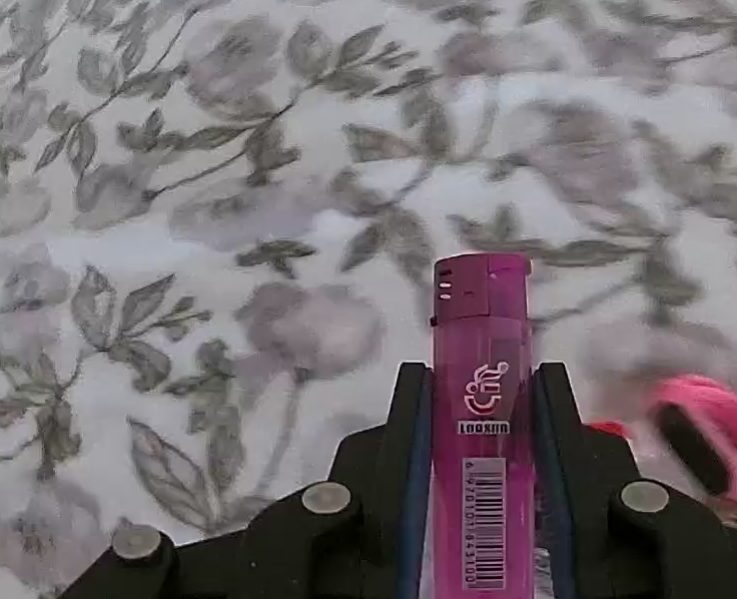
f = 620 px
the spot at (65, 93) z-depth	35.7 centimeters
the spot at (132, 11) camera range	38.2 centimeters
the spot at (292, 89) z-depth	33.1 centimeters
